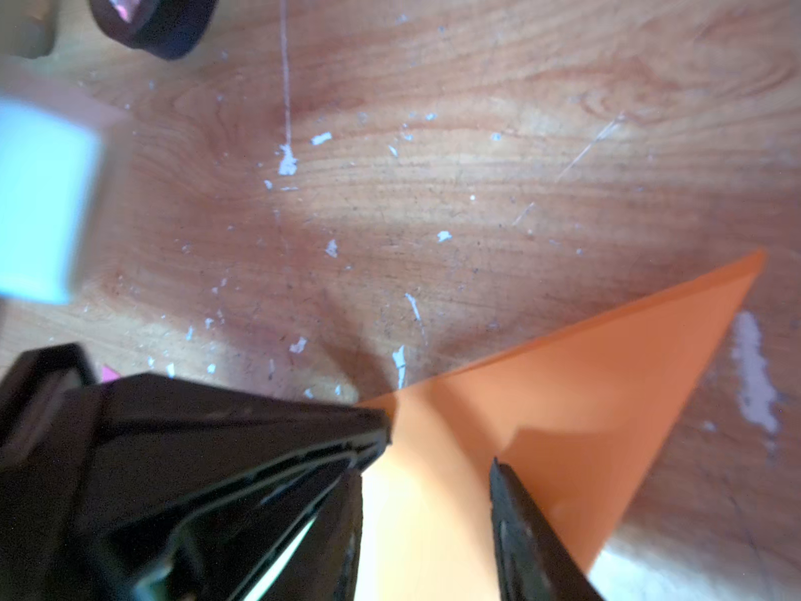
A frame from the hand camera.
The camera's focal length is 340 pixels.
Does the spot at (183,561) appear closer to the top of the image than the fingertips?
no
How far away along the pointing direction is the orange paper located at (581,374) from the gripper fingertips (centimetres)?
1.9
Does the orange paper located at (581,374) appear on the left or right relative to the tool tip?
right
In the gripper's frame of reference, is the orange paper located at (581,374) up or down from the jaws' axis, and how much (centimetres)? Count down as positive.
-2.3
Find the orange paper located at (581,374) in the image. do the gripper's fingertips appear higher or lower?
lower
